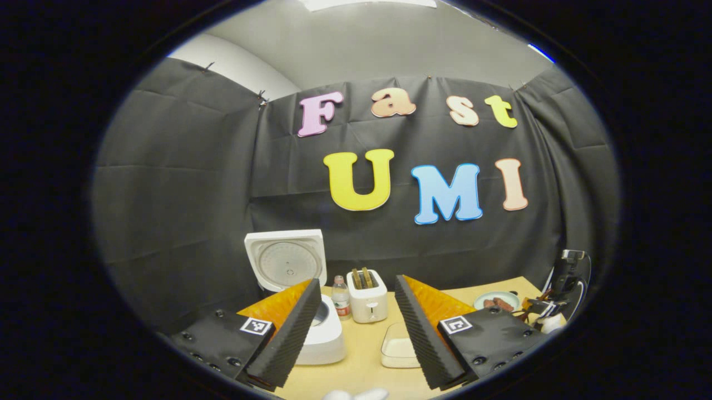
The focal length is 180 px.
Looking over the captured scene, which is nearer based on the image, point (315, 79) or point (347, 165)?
point (347, 165)

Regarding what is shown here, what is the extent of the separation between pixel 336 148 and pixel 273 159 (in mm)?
408

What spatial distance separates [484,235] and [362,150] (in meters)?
0.785

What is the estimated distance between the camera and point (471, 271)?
27.26 inches

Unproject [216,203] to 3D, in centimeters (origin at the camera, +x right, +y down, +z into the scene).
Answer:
(-76.2, 0.2, 74.8)

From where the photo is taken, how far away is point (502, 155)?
2.176ft

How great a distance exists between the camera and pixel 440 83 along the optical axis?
2.610 feet

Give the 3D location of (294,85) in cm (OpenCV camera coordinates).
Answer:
(-104.6, -223.9, 223.7)

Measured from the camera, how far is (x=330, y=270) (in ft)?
2.879

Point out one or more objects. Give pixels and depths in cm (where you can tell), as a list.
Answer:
- shallow white dish (397, 347)
- toaster (366, 294): 53.9 cm
- white rice cooker (328, 336): 29.9 cm
- small water bottle (340, 303)

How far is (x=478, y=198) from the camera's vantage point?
2.319 feet

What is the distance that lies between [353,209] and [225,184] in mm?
756

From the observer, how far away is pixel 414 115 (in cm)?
83.5

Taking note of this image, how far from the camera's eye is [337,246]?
0.883 metres

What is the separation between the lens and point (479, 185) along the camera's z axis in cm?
70.8

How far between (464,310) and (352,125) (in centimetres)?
101.6

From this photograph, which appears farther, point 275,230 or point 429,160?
point 275,230

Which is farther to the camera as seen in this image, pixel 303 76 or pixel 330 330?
pixel 303 76
